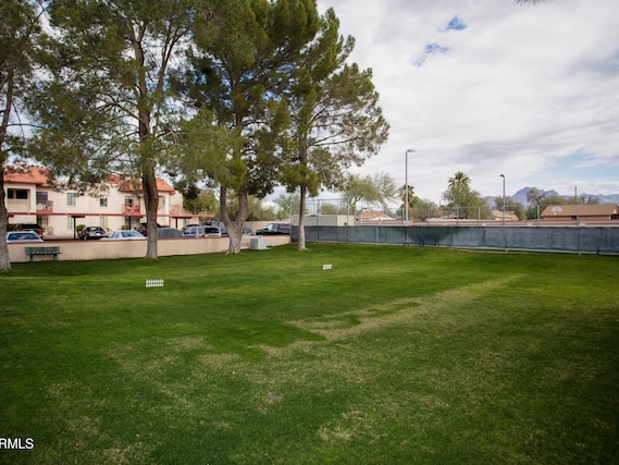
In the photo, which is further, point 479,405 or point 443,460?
point 479,405

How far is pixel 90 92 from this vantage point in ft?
53.6

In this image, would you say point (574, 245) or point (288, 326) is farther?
point (574, 245)

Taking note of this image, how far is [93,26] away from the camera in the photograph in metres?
16.5

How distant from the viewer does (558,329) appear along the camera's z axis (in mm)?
7601

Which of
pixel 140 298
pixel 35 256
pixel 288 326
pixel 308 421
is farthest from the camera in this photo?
pixel 35 256

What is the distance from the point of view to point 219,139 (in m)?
17.6

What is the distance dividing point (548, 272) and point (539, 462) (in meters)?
15.6

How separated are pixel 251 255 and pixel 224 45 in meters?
11.4

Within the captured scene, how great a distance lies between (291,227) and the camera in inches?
1403

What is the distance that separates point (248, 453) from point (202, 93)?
2201cm

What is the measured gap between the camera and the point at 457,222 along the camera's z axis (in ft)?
89.7

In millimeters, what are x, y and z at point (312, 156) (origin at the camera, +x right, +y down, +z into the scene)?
(204, -4995, 26725)

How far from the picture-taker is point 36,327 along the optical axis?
7.07m

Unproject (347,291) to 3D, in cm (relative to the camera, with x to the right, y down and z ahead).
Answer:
(110, 170, 1181)

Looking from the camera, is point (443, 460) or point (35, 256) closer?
point (443, 460)

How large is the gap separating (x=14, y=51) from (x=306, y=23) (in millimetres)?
14189

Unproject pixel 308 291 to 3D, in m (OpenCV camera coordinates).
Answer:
(-0.04, 1.69, 11.70)

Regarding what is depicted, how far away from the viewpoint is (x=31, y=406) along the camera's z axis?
163 inches

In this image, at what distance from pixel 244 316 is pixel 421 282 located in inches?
291

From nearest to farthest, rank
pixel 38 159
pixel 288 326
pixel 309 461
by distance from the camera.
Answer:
pixel 309 461
pixel 288 326
pixel 38 159

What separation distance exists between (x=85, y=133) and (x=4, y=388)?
14.0 meters

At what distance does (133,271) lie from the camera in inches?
636
